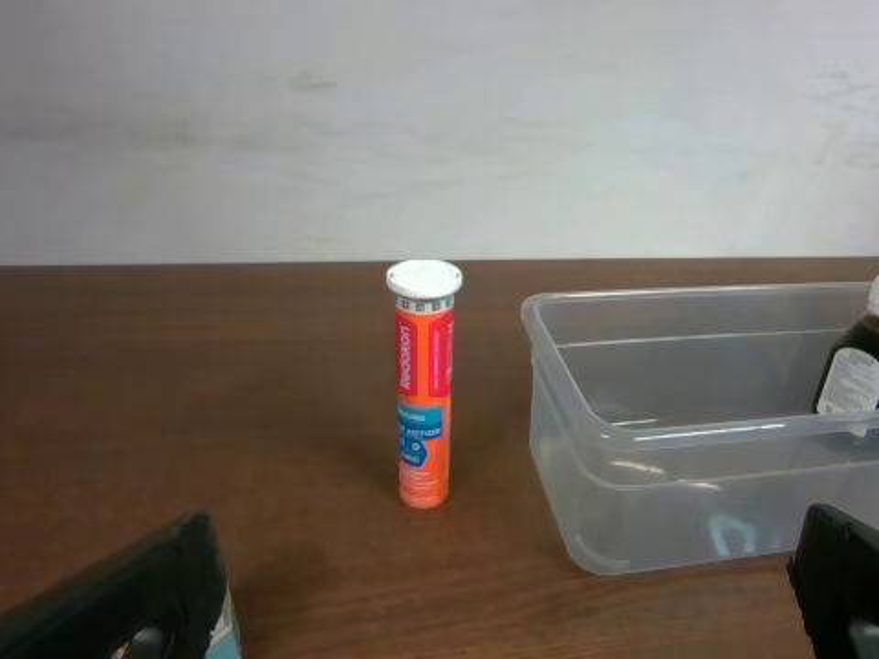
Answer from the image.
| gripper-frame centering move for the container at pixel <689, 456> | Right 3.0 inches, then down 3.6 inches. |
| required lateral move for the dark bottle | Right. |
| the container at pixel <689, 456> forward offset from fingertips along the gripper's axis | 5.4 inches. |
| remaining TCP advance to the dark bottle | 9.8 inches. |
